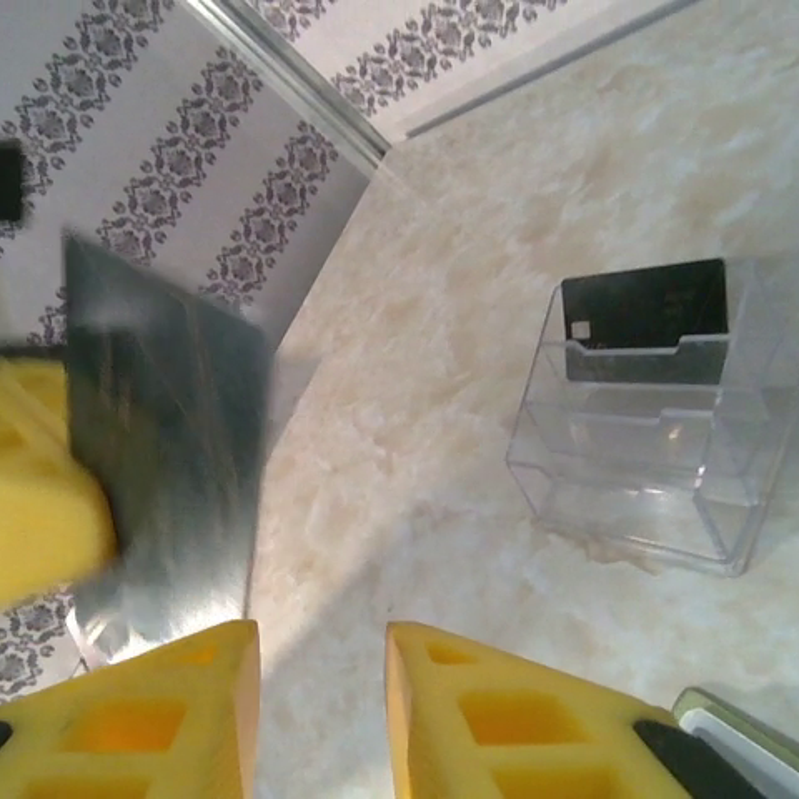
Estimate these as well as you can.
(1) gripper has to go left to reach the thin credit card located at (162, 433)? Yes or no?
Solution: yes
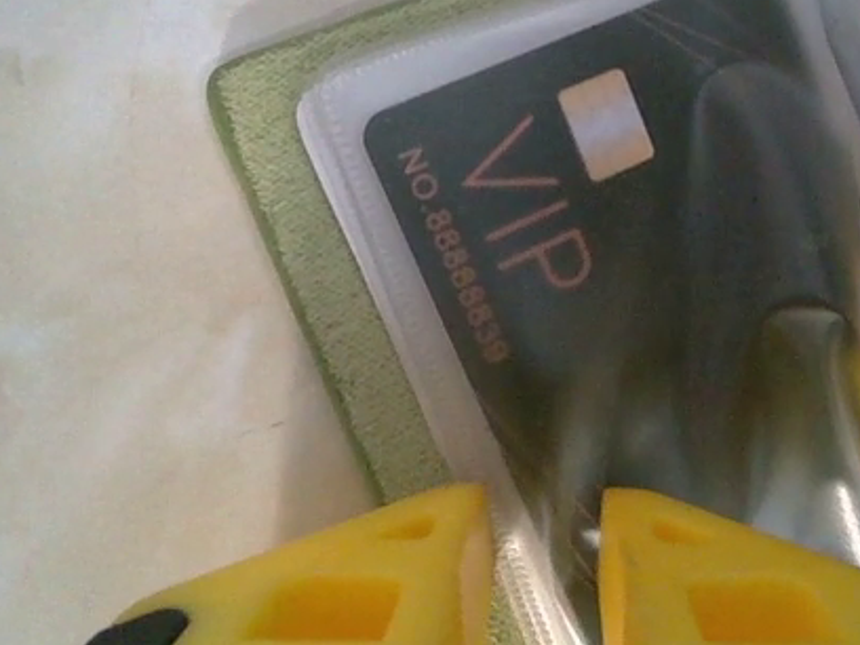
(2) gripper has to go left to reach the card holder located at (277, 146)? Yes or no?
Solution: yes
